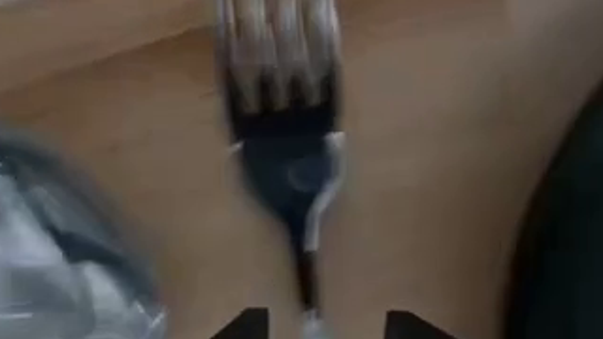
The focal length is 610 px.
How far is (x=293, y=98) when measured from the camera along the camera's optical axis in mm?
114

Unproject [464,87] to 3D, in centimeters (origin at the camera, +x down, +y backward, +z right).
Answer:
(-1.5, -12.0, 3.1)

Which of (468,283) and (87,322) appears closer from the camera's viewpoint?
(87,322)

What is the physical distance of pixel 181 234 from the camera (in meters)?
0.120

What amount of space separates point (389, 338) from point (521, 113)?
0.052 metres

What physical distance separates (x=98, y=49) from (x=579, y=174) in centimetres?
8.8

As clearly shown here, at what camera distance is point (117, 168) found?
0.383 ft

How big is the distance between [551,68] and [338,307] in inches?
2.46

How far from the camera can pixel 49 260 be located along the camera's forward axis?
3.97 inches

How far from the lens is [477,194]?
0.124 m

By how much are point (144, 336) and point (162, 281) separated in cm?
1.5

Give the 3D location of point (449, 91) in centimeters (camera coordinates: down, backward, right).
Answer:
(-1.5, -12.0, 2.8)

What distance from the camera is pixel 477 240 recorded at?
0.411ft

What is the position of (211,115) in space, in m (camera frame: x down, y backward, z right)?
(-0.010, -0.116, -0.017)

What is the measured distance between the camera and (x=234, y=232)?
0.395 ft

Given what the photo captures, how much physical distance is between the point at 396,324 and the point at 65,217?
5.7cm

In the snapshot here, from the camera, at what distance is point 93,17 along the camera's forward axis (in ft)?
0.368

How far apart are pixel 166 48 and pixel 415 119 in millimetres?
49

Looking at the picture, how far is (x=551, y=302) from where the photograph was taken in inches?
4.86
